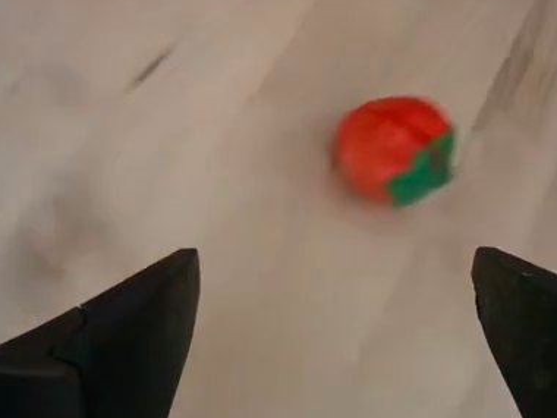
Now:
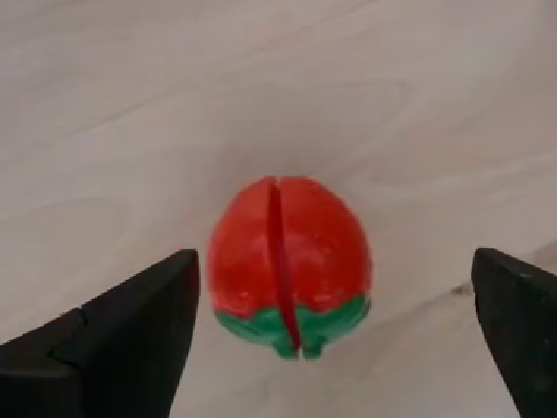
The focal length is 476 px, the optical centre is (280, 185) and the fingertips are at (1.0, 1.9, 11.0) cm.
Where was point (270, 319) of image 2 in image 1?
[420, 158]
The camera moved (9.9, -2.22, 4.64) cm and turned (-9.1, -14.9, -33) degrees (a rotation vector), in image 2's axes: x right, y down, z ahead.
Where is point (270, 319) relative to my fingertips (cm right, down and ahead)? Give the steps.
Same point in image 1: (420, 158)
Lens distortion: small
Corrected for the turn = (420, 158) rotated by (9.1, 14.9, 33) degrees = (578, 207)
Parallax in x = 578 - 270 = 308 px
Pixels from centre = 578 - 280 = 298 px
Depth = (focal length * move right - pixels from centre * move ahead) / parallax = (476 * 9.9 - 298 * 4.64) / 308 = (4712.4 - 1382.72) / 308 = 3329.68 / 308 = 10.8 cm
Right of the camera = (x - centre x) * depth / focal length = (270 - 280) * 10.8 / 476 = -0.2 cm
Down from the camera = (y - centre y) * depth / focal length = (319 - 185) * 10.8 / 476 = 3.0 cm
Offset = (right, down, depth) - fingertips = (-0.2, 3.0, 10.8) - (1.0, 1.9, 11.0) = (-1.2, 1.1, -0.2) cm
Between the fingers? maybe
